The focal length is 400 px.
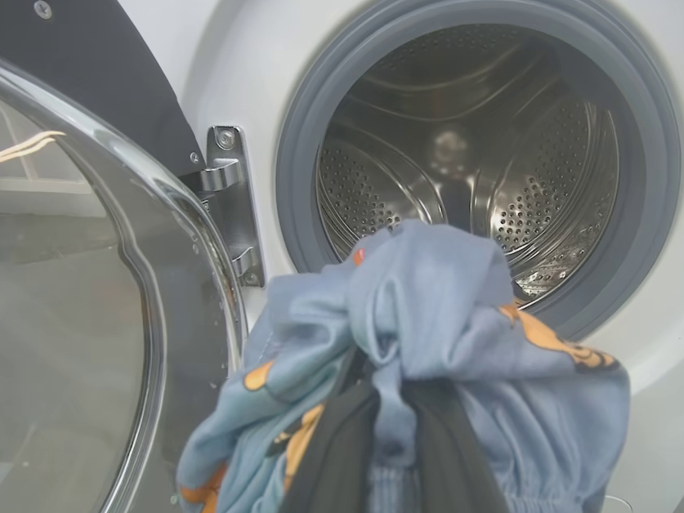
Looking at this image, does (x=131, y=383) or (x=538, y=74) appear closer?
(x=131, y=383)

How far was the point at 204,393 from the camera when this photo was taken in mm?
239

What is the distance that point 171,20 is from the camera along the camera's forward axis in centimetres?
28.2

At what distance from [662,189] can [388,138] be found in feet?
1.305

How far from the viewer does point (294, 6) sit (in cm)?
28.0

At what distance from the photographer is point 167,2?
0.910ft

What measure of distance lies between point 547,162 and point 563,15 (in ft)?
1.317

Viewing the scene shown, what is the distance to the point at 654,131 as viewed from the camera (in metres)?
0.267

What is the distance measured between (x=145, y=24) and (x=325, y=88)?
0.123 m

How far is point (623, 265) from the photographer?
31.7 centimetres

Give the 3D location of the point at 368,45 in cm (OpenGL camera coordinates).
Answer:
(1.9, 14.5, -27.6)

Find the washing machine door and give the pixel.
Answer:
(28, 300)

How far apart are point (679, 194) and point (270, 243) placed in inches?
13.52

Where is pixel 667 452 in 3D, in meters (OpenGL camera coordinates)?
(0.345, -0.211, -0.377)

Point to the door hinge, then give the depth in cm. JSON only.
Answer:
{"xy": [228, 194], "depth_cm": 33.5}

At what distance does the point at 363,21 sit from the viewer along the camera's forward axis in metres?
0.273

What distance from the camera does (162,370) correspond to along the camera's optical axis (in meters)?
0.261

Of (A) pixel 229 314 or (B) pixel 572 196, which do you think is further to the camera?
(B) pixel 572 196

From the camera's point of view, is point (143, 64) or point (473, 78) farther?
point (473, 78)
